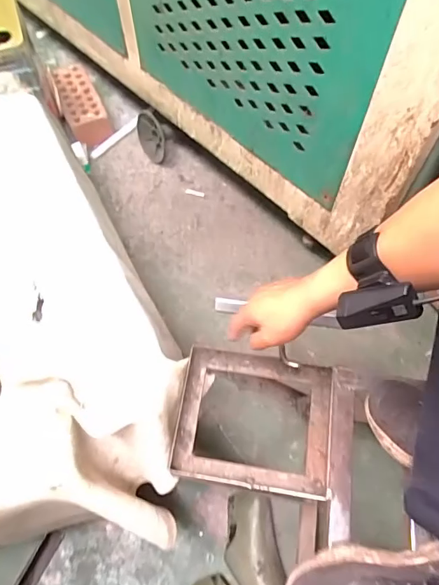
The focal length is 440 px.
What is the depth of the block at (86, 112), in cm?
126.3
